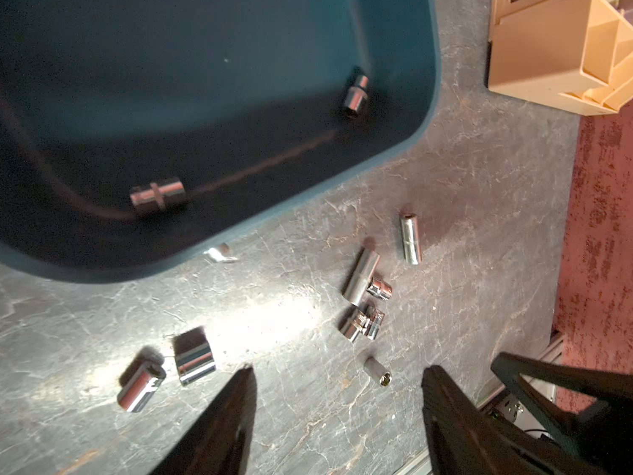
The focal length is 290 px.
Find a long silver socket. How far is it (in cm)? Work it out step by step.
Position in the image: (408, 220)
Edge pixels: (408, 214), (414, 264)
Span in pixels = sqrt((414 - 408)^2 + (264 - 214)^2) = 50 px
Physical span: about 5.2 cm
Depth = focal length * physical span / span in pixels = 290 * 5.2 / 50 = 30.2 cm
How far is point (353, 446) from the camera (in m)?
0.300
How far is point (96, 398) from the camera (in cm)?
16.9
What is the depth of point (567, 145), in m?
0.501
